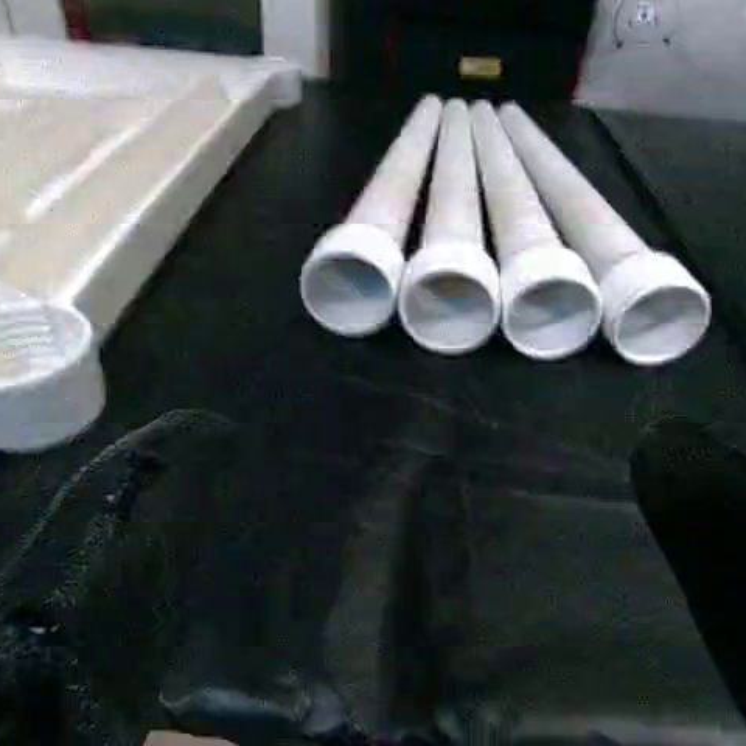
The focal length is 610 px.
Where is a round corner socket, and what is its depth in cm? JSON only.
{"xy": [656, 306], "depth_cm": 32.3}
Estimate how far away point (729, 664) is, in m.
0.07
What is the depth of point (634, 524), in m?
0.23
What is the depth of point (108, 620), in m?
0.06
